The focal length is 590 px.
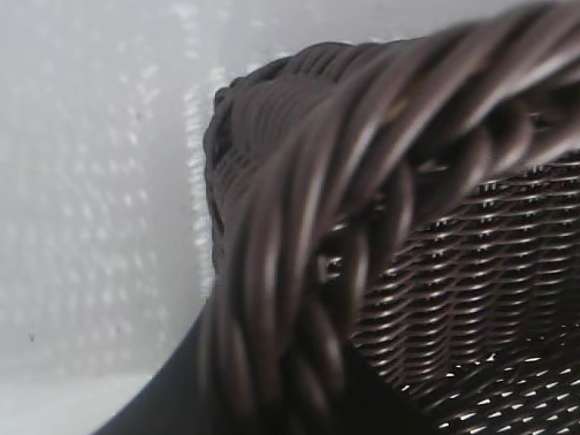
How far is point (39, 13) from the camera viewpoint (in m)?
0.153

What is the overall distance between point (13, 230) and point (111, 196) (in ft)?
0.096

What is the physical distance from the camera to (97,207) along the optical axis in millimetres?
180

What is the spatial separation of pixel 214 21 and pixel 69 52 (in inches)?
1.65

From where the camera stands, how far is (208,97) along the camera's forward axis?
0.593ft

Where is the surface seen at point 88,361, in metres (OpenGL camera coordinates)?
(-0.069, -0.049, -0.202)

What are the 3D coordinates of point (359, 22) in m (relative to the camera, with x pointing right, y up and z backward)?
(0.023, 0.063, -0.192)

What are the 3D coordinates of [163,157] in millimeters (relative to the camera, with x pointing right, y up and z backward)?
(-39, 19, -182)

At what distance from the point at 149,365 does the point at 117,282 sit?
3.7 cm

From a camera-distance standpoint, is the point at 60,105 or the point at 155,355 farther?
the point at 155,355

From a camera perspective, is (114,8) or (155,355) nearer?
(114,8)

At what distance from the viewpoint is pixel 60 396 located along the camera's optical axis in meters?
0.204

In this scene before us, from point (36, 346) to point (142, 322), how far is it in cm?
3.4

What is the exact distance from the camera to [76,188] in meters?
0.175

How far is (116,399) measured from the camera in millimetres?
214

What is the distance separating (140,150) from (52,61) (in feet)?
0.115

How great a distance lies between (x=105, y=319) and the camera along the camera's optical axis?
198 mm

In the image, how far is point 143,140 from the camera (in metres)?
0.177

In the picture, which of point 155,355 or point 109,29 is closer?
point 109,29

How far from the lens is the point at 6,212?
0.170 metres

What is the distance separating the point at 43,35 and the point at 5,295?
0.260ft
